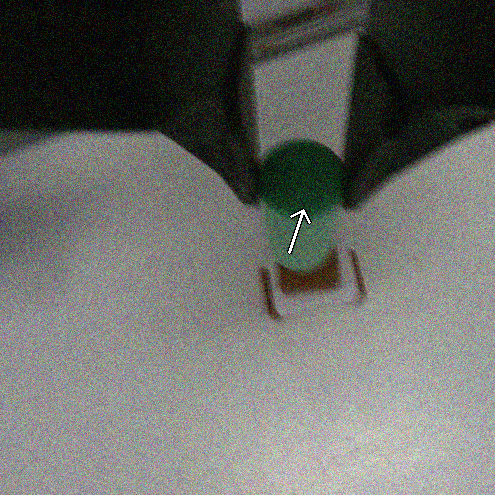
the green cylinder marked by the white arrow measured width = 3 centimetres
